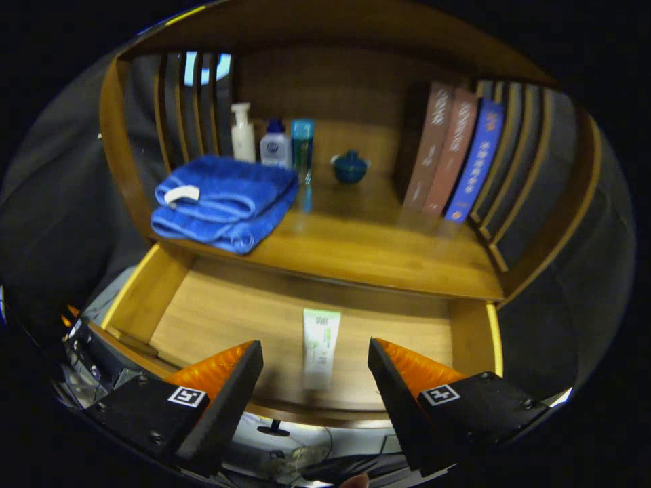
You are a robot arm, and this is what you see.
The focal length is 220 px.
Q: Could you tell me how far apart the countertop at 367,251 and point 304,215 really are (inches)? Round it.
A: 5
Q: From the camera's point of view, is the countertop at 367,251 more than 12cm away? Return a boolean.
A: true
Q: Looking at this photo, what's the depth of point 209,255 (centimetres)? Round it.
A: 26
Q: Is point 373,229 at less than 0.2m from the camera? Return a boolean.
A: false
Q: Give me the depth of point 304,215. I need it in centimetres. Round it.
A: 33
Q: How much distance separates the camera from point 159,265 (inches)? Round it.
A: 11
